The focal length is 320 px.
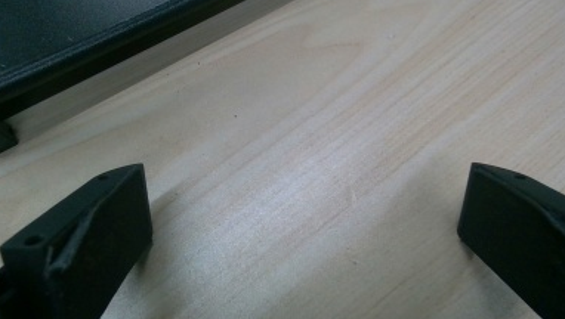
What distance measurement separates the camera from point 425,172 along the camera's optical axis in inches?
5.58

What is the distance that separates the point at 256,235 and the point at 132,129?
0.08 metres

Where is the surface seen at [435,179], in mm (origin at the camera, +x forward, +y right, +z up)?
(140, 66, -9)

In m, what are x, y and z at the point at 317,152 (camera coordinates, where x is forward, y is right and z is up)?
(0.145, 0.015, 0.003)

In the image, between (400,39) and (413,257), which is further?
(400,39)

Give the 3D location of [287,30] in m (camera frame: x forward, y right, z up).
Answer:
(0.180, 0.003, 0.073)

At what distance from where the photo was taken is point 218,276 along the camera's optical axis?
0.12 meters

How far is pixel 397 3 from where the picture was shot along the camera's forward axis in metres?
0.19

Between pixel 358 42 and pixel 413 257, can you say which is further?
pixel 358 42

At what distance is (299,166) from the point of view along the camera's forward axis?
141 mm

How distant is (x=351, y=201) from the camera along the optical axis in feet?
0.44

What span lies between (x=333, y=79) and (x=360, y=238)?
82 millimetres

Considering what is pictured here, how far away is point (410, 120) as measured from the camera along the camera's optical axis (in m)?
0.15

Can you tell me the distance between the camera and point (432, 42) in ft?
0.59

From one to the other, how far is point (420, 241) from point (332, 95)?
78 millimetres

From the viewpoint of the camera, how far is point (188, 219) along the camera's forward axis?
5.04 inches

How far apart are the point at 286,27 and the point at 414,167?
10.4cm

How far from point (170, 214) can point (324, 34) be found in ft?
0.41

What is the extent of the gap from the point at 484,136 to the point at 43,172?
7.62 inches

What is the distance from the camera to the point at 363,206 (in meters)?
0.13

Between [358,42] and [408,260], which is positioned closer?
[408,260]
